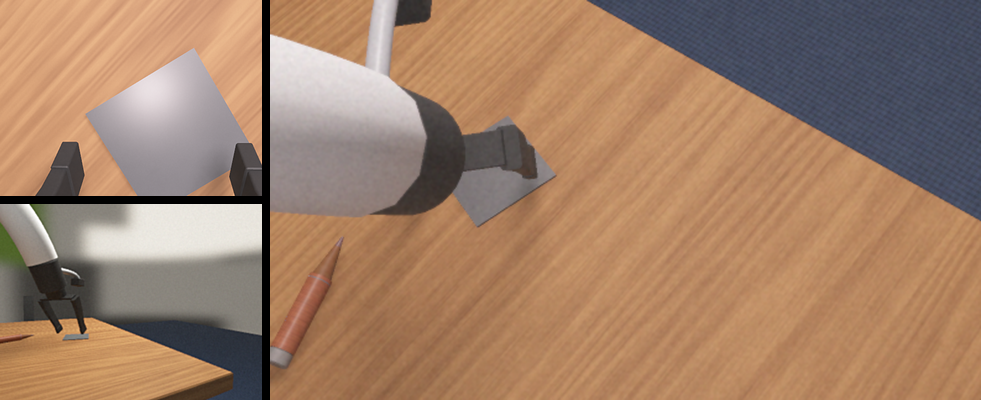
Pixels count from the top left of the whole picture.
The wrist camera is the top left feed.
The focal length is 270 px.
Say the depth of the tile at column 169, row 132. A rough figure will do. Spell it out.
sixteen centimetres
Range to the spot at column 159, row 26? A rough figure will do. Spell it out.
fifteen centimetres
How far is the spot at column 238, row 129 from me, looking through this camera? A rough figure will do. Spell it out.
fifteen centimetres
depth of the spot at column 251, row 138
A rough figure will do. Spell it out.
fifteen centimetres
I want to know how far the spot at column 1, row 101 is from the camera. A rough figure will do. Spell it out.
sixteen centimetres
